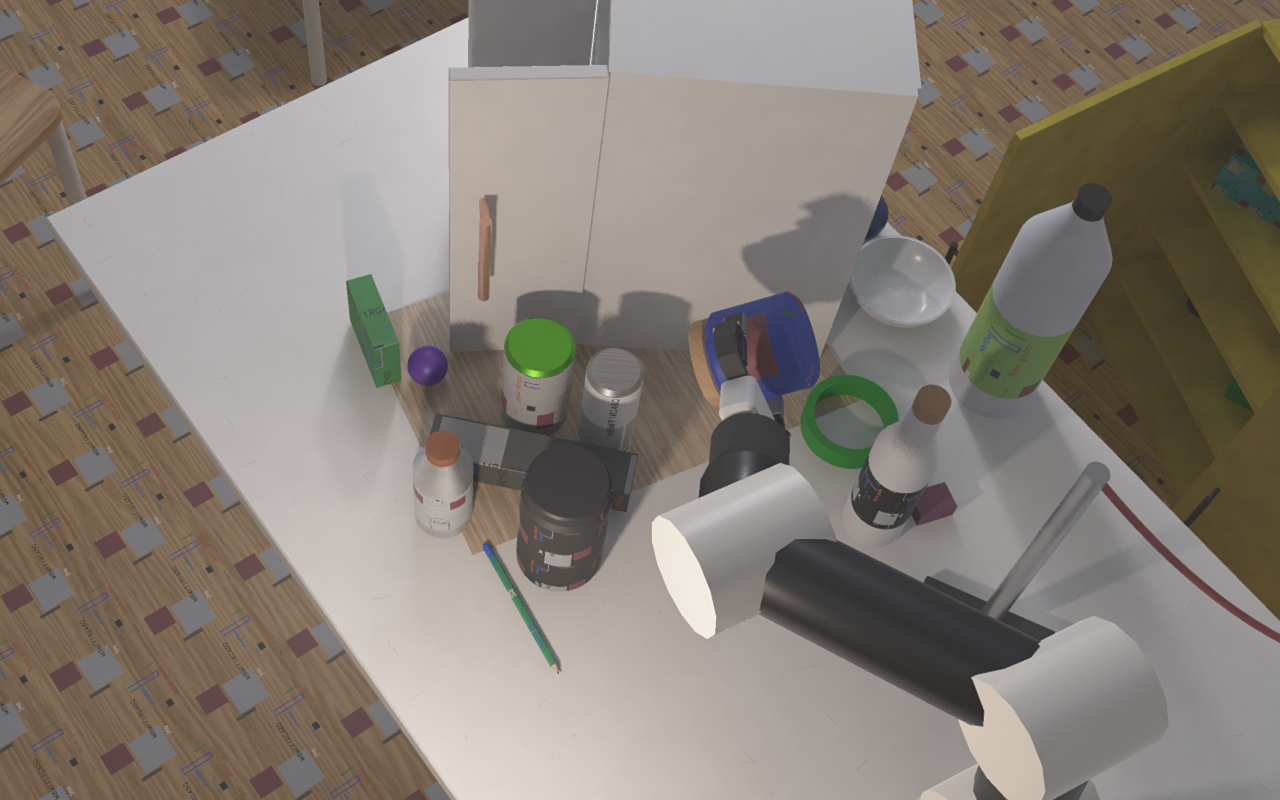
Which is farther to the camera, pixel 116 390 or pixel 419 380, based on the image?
pixel 116 390

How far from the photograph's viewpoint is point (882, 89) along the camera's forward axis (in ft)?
4.180

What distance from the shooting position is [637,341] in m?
1.595

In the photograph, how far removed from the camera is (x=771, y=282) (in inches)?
59.16

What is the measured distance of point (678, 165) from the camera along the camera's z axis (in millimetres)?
1354

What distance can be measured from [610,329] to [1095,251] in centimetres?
47.4

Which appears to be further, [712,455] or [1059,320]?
[1059,320]

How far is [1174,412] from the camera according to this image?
2.731 meters

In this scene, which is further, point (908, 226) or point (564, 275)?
point (908, 226)

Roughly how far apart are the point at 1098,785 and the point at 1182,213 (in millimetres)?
1416

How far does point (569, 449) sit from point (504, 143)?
10.54 inches

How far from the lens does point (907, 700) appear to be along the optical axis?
144.3cm

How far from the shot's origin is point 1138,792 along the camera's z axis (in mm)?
1421

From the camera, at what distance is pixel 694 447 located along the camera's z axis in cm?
155.3

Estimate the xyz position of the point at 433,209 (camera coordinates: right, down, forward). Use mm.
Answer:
(-219, -202, 1671)

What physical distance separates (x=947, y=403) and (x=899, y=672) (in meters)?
0.302

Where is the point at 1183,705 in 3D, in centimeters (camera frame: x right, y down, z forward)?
(50.7, 28.5, 146.9)

